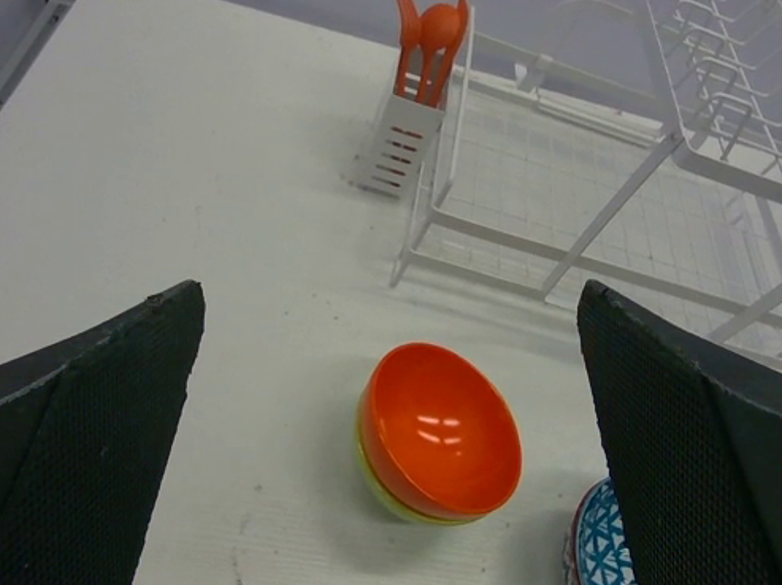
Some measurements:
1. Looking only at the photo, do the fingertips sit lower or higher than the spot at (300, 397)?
In the photo, the fingertips appear higher than the spot at (300, 397).
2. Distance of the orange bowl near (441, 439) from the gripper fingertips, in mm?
291 mm away.
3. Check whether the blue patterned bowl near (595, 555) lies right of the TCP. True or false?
True
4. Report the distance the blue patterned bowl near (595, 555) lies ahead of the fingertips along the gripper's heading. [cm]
About 1.8 cm.
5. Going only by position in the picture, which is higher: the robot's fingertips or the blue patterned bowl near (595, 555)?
In the picture, the robot's fingertips appear higher than the blue patterned bowl near (595, 555).
